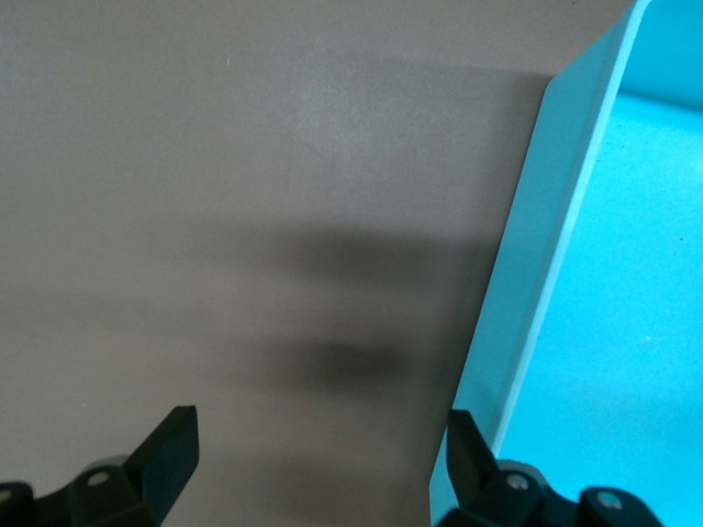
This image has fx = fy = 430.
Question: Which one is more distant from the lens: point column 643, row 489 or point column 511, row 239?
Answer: point column 643, row 489

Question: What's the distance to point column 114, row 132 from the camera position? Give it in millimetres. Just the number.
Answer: 273

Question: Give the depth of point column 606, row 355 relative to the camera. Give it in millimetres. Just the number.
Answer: 285

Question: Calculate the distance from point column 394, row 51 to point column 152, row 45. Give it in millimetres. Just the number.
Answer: 151

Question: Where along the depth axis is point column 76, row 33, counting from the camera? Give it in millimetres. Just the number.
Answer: 263

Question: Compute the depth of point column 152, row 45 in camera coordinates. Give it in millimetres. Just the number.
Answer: 262

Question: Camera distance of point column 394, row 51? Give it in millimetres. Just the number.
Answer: 257

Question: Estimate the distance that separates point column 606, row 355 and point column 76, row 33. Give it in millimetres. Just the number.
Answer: 402

